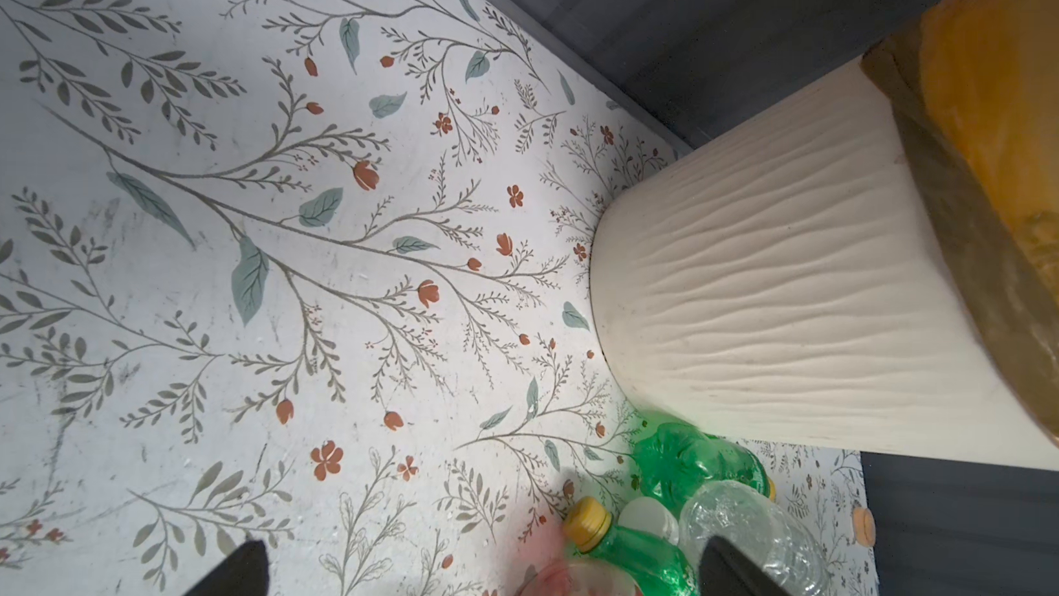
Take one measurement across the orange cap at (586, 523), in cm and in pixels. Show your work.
Real span ≈ 2.9 cm
Endpoints: (571, 539), (603, 506)
Span in the image = sqrt((603 - 571)^2 + (539 - 506)^2) = 46 px
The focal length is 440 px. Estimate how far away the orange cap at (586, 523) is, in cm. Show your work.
Depth = focal length * real span / span in the image = 440 * 2.9 / 46 = 27.7 cm
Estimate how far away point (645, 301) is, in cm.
31.4
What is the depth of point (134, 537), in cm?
17.3
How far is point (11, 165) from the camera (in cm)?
16.9
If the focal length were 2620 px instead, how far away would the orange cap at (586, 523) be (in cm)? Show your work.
Depth = focal length * real span / span in the image = 2620 * 2.9 / 46 = 165.2 cm
